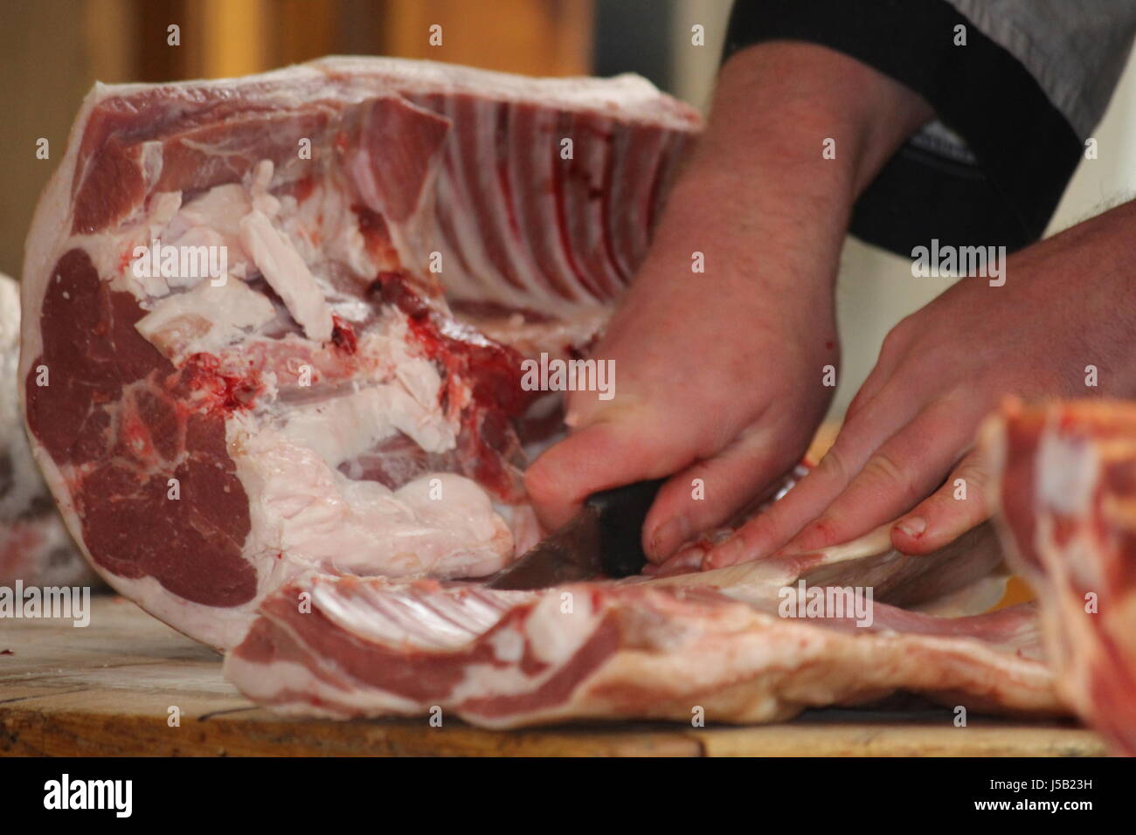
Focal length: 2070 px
### What width must the gripper clear to close on the butcher knife?
3.0 cm.

### What width must the gripper clear to close on the black knife handle?
2.8 cm.

### Guess how far the butcher knife is from the lens.
90.9 cm.

### How far away does the black knife handle sit from the point where this was shot?
92.4 cm.

